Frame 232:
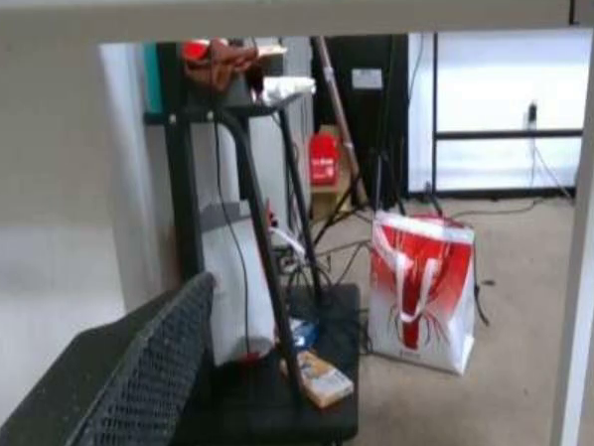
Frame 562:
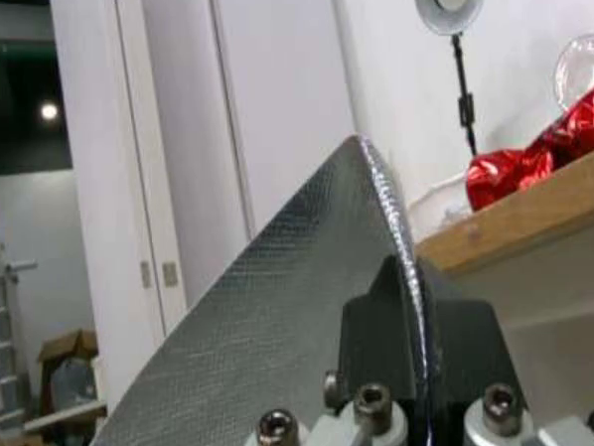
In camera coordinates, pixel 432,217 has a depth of 0.7 m.
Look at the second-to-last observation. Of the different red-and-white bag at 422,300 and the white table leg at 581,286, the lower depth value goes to the white table leg.
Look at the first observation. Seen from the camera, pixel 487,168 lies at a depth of 2.9 m.
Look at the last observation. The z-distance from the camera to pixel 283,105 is 1.5 m.
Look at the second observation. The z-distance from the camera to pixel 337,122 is 1.6 m.
